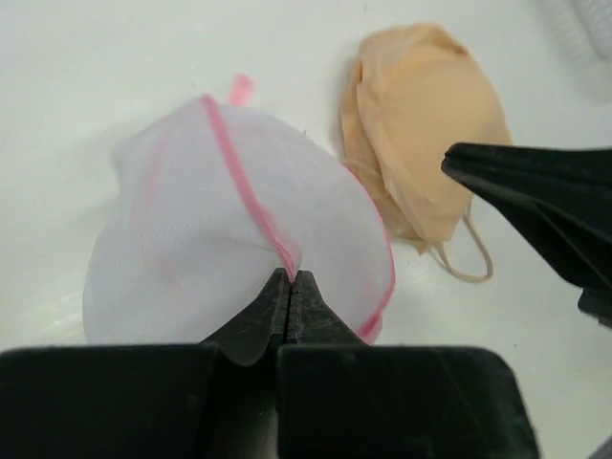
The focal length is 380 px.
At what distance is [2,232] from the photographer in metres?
0.26

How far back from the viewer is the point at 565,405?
375 mm

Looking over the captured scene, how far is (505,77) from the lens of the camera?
390mm

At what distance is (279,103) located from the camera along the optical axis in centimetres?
32.0

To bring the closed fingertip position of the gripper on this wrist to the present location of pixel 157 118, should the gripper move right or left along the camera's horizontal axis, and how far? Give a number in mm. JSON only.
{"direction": "left", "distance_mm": 113}

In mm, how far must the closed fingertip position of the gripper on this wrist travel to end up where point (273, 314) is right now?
55

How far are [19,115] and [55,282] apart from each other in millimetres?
123

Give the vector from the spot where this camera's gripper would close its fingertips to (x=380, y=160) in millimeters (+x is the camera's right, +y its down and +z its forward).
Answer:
(63, -76, 148)

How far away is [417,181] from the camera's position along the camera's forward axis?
0.995 feet

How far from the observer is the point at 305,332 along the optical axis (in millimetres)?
83

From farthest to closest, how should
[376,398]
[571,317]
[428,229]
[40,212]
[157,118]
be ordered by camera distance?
[571,317] → [428,229] → [157,118] → [40,212] → [376,398]

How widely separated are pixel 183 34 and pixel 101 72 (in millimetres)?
71

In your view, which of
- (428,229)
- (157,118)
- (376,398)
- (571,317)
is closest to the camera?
(376,398)

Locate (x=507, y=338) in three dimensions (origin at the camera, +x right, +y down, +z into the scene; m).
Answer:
(0.194, 0.102, 0.363)

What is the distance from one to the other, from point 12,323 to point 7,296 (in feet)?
0.06

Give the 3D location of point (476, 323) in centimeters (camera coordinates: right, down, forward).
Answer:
(16.0, 8.5, 35.5)

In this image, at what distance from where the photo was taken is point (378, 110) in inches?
11.87

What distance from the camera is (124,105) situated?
28.6cm

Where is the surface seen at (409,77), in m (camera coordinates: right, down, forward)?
(0.083, -0.129, 0.306)

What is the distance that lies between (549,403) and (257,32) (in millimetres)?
448

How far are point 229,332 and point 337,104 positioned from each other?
29.0 cm

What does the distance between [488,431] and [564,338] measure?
0.44 metres

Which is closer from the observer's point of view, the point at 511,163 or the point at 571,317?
the point at 511,163

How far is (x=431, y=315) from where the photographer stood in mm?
343

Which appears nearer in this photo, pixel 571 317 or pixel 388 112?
pixel 388 112

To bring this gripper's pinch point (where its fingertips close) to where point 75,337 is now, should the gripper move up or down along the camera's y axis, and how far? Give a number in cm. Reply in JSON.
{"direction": "down", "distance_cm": 5.7}

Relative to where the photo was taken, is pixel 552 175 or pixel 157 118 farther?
pixel 157 118
